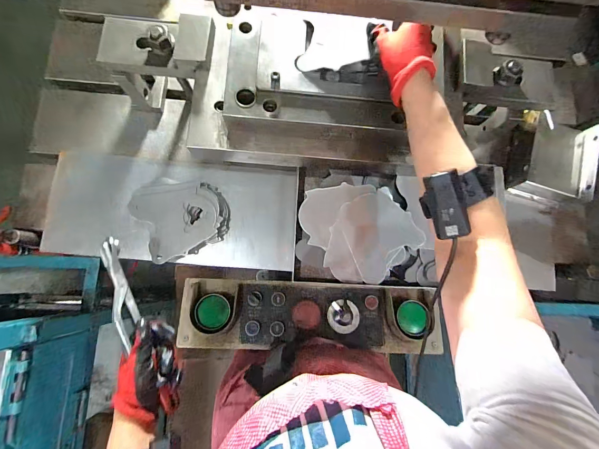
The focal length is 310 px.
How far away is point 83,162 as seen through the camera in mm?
613

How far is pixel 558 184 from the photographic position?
666 millimetres

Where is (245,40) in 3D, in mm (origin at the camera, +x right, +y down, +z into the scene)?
(-78, -268, 446)

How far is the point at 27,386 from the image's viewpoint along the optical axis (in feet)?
1.841

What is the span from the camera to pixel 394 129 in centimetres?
45.1

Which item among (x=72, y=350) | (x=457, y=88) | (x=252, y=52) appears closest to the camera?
(x=252, y=52)

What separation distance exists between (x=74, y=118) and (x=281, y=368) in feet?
2.060

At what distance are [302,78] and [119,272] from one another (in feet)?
1.272

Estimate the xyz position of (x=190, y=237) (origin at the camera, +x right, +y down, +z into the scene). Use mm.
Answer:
(-201, 25, 563)

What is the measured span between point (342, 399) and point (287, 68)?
0.417 m

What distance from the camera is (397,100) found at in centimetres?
37.9

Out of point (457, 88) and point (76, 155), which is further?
point (76, 155)

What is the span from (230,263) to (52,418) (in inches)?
19.49

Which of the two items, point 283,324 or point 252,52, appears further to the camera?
point 283,324

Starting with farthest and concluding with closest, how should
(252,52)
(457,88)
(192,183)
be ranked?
(192,183) → (457,88) → (252,52)

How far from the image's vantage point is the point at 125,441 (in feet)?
1.306

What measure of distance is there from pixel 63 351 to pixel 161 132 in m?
0.510

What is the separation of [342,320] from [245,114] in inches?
17.56

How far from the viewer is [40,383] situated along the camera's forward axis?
0.591m

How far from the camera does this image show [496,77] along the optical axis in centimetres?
51.7

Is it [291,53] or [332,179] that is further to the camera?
[332,179]

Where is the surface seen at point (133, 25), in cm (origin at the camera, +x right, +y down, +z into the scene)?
(-26.9, -32.3, 49.7)

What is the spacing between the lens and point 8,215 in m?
0.580
